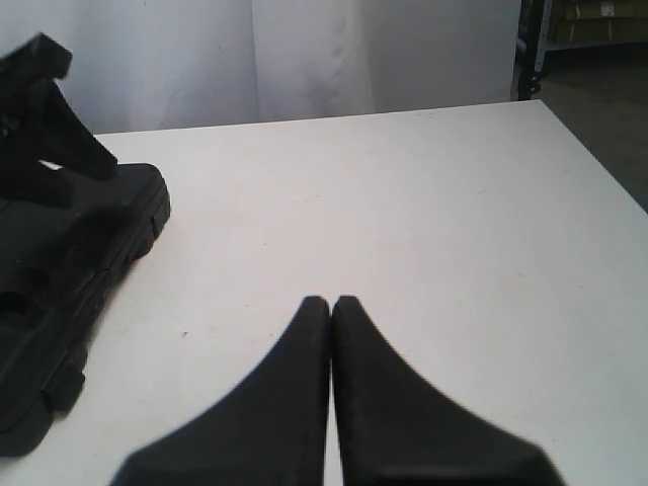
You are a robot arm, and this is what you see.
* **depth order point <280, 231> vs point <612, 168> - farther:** Point <612, 168>.
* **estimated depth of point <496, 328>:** 34.9 cm.
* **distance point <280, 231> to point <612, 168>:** 164.1 cm.
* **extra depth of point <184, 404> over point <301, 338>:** 22.7 cm.
